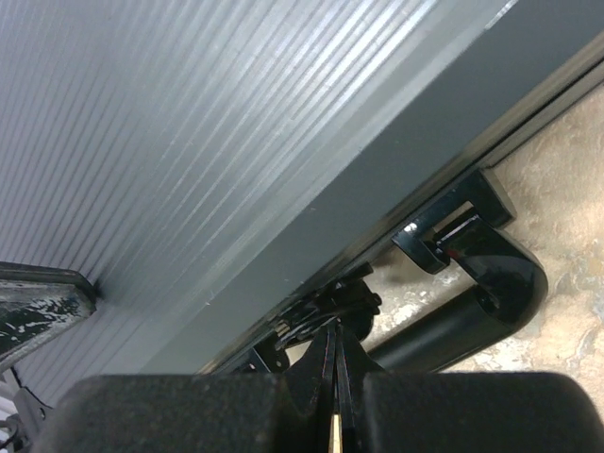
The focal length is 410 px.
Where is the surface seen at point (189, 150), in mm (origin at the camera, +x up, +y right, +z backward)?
(21, -31, -116)

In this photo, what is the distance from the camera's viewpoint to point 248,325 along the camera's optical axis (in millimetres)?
123

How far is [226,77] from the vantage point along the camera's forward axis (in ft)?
0.340

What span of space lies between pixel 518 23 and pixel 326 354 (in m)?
0.083

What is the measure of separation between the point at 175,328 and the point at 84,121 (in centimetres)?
7.6

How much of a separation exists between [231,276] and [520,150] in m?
0.119

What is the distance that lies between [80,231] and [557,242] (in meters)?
0.179

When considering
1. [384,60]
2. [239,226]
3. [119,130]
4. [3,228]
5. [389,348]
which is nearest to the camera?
[384,60]

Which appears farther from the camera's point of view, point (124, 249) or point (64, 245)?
point (64, 245)

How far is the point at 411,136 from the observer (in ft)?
0.265

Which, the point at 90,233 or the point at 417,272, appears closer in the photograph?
the point at 90,233

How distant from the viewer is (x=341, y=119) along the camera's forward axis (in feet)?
0.283

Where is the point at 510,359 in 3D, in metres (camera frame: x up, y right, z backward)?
(-0.057, 0.089, -0.166)

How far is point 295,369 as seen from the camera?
0.316 feet

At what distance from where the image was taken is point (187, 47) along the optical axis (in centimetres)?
11.0

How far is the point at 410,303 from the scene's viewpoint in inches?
7.47

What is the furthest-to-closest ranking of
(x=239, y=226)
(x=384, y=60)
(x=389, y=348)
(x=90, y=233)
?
(x=389, y=348)
(x=90, y=233)
(x=239, y=226)
(x=384, y=60)

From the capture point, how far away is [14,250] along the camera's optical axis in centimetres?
19.4

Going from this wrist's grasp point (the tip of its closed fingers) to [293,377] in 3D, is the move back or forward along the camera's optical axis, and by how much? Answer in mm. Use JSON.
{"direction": "back", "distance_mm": 56}

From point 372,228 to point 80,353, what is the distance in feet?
0.452

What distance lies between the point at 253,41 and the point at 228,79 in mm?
12

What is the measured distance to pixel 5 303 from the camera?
0.138 m

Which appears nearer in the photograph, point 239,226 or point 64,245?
point 239,226

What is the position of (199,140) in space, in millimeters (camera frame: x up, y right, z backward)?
(23, -27, -113)

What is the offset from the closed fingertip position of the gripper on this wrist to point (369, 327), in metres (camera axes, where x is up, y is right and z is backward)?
(-0.003, 0.015, -0.018)

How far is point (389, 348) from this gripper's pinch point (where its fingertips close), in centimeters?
4.2

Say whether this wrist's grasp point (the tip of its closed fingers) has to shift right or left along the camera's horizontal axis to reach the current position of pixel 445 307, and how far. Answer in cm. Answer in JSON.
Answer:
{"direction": "right", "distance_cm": 4.6}
